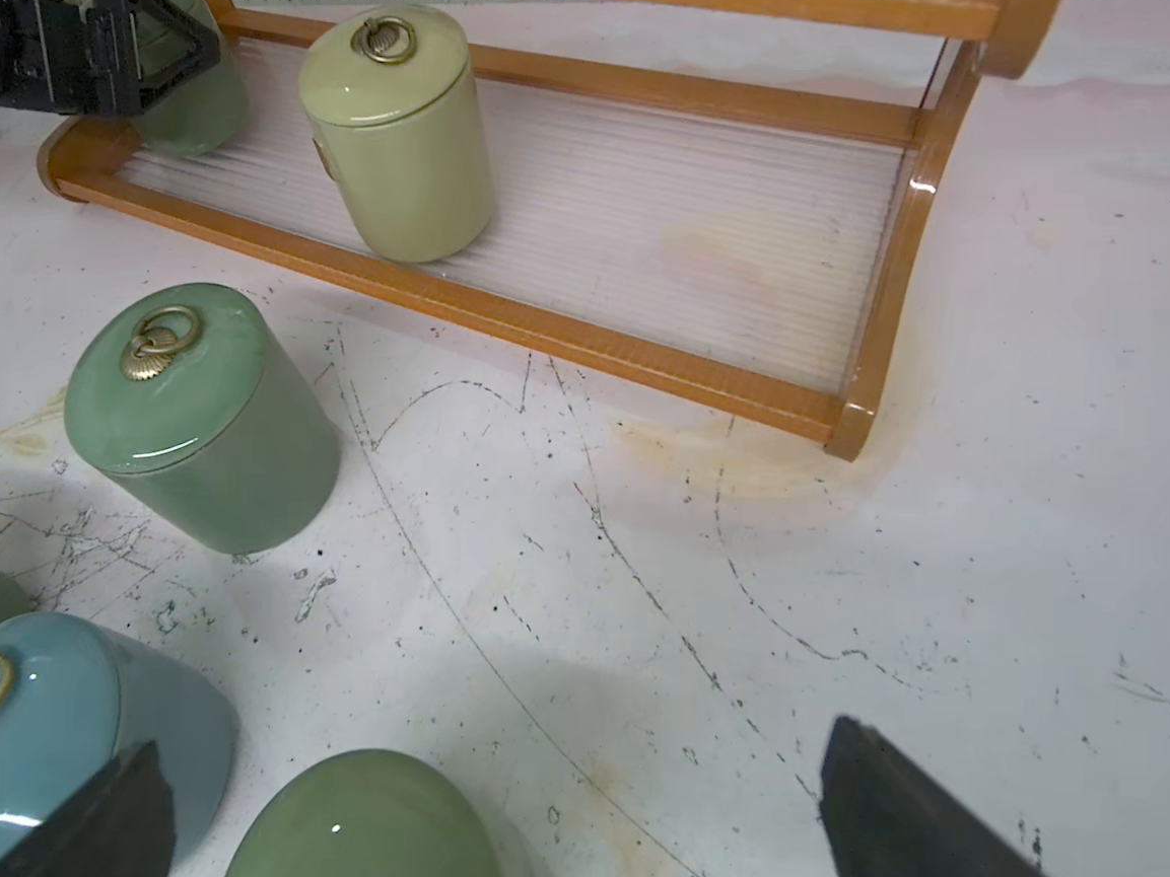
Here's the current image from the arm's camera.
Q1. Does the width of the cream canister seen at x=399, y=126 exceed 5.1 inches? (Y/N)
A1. N

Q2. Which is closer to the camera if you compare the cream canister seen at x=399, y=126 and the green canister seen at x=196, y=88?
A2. cream canister

